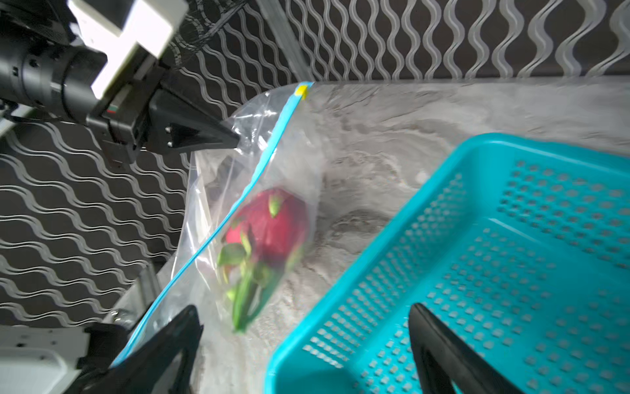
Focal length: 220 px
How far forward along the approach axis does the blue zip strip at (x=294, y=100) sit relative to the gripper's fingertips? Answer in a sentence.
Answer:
For the fingertips to be even with the blue zip strip at (x=294, y=100), the arm must advance 0.148 m.
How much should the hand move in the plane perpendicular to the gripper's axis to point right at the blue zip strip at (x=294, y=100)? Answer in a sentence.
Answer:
The gripper is lined up with the blue zip strip at (x=294, y=100) once it moves 0.013 m to the left and 0.069 m up.
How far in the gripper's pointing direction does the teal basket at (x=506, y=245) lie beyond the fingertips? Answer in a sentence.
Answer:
Along the gripper's pointing direction, the teal basket at (x=506, y=245) lies ahead of the fingertips by 0.156 m.
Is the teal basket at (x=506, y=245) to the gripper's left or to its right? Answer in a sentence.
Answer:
With respect to the fingers, the teal basket at (x=506, y=245) is located on the right.
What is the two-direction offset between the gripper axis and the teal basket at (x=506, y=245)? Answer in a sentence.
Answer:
The sideways and vertical offset from the gripper's axis to the teal basket at (x=506, y=245) is 0.245 m to the right and 0.087 m down.
